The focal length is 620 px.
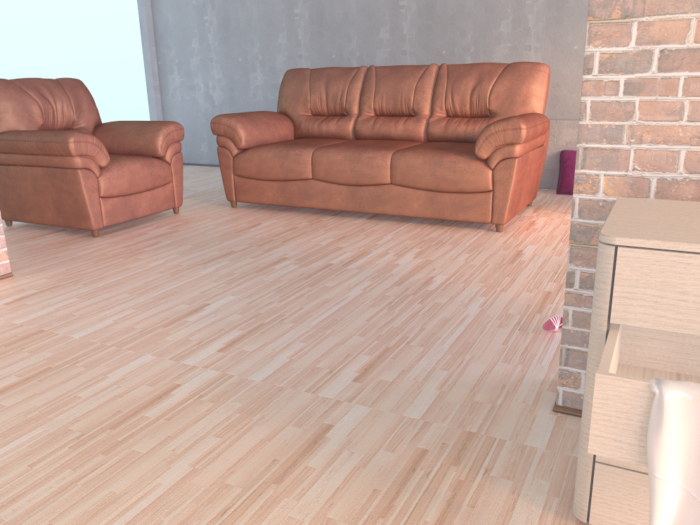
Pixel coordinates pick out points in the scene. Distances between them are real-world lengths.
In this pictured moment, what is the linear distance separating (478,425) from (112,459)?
0.93 m

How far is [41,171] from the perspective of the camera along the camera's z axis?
367cm

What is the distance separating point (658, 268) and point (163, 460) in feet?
3.88

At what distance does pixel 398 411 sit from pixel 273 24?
500cm

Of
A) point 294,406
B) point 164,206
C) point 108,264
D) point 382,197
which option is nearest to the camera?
point 294,406

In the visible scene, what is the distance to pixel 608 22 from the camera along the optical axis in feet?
4.59

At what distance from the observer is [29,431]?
5.46ft

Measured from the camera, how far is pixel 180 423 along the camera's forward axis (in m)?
1.69

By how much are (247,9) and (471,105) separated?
285 centimetres

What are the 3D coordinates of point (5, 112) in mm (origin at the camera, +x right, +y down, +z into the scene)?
(-2096, -917, 3806)

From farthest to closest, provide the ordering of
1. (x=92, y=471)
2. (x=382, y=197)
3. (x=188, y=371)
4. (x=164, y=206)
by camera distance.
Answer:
(x=164, y=206)
(x=382, y=197)
(x=188, y=371)
(x=92, y=471)

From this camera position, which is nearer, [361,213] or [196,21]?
[361,213]

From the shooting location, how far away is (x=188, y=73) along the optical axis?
6.47 m

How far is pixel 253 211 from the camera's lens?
4.36 m

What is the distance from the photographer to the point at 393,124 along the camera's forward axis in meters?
4.37

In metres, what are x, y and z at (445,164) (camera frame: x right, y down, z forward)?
(0.56, -0.57, 3.63)

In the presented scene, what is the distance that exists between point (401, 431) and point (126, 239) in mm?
2566

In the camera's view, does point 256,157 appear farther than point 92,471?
Yes

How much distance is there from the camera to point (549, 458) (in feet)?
4.91

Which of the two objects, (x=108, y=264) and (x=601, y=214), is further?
(x=108, y=264)

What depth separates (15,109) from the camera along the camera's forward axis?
3844 mm

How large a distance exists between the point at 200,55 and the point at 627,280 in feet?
19.7

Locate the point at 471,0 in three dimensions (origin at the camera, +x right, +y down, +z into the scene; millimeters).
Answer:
(980, -2106, 4999)
